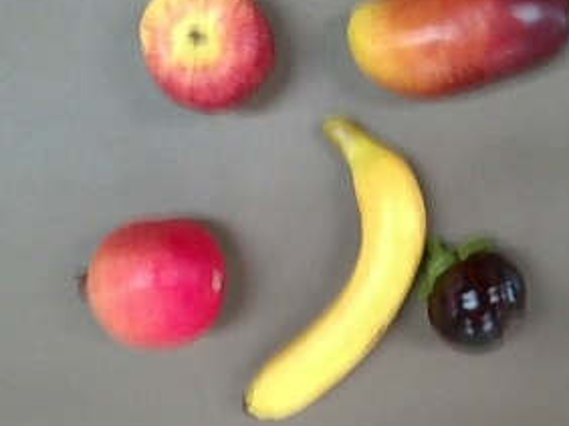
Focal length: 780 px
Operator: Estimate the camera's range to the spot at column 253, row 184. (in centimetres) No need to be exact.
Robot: 50cm
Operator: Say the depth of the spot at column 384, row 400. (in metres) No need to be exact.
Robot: 0.50m
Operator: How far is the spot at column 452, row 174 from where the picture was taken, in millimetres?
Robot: 479mm
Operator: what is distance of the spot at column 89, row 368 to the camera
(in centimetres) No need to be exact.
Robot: 53cm
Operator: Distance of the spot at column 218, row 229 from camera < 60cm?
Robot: yes
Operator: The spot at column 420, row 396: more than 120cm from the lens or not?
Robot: no
